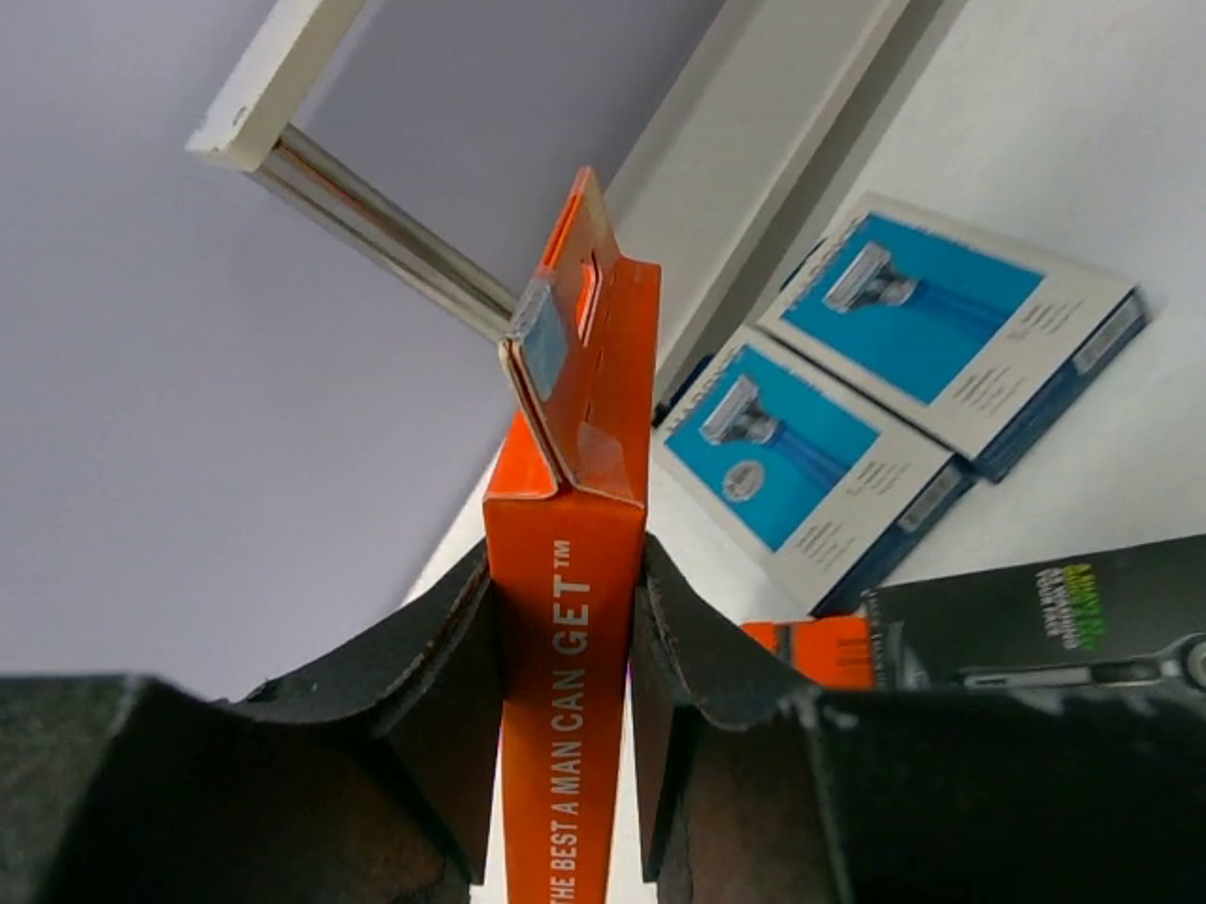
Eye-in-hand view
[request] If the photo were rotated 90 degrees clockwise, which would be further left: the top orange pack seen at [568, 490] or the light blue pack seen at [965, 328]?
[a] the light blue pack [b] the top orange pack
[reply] [b] the top orange pack
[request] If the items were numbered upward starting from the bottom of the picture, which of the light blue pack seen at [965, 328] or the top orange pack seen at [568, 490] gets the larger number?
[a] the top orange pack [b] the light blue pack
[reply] [b] the light blue pack
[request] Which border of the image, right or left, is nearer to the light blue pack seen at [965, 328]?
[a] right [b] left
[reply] [a] right
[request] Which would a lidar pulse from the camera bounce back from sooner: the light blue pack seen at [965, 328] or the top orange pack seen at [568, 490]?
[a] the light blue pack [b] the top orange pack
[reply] [b] the top orange pack
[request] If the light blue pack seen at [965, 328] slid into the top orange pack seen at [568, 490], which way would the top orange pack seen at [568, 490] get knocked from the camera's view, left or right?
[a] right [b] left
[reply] [b] left
